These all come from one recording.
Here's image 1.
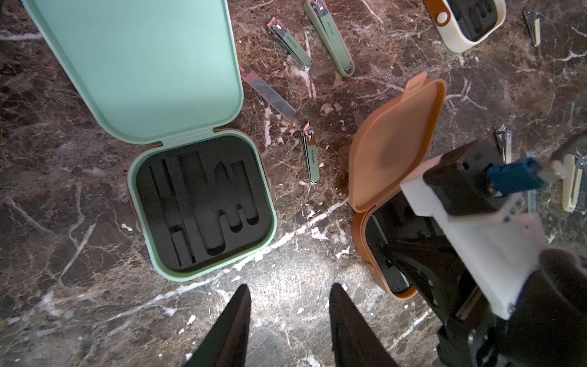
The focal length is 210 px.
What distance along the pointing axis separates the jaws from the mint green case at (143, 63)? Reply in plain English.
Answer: Ignoring sideways offset, the mint green case at (143, 63) is ahead of the fingertips along the approach axis by 9.9 cm.
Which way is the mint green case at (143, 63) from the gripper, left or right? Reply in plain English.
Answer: Measured against the claw, the mint green case at (143, 63) lies left.
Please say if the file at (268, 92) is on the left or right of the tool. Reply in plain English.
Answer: With respect to the fingers, the file at (268, 92) is located on the left.
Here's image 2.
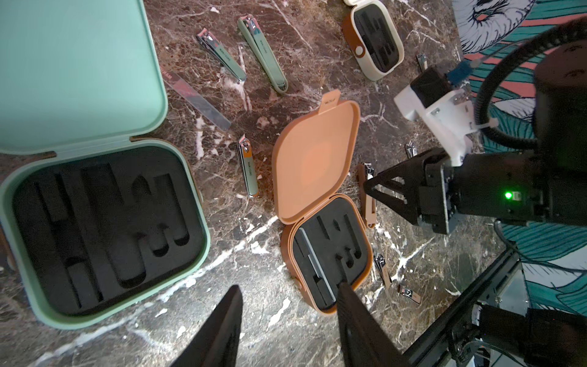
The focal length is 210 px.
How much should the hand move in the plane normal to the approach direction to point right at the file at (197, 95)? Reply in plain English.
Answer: In the wrist camera view, aligning the jaws with the file at (197, 95) takes a move of 8.9 cm left and 6.4 cm up.
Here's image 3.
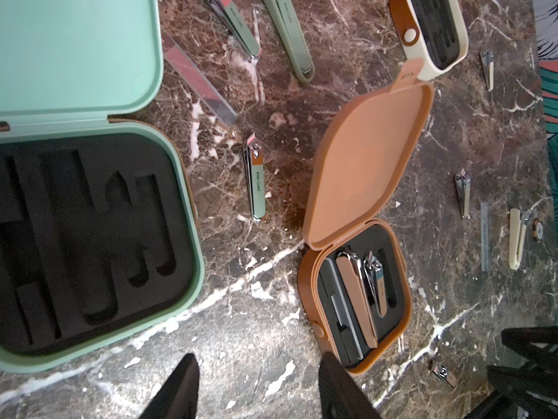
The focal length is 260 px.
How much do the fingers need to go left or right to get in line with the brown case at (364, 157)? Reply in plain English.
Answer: The left/right displacement of the brown case at (364, 157) relative to the tool tip is 7.5 cm right.
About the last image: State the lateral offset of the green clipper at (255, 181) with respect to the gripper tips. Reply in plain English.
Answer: The left/right gap between the gripper fingers and the green clipper at (255, 181) measures 0.1 cm left.
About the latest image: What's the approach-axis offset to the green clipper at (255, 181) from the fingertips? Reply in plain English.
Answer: Ignoring sideways offset, the green clipper at (255, 181) is ahead of the fingertips along the approach axis by 11.9 cm.
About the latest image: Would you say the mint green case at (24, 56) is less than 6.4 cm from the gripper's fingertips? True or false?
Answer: False.
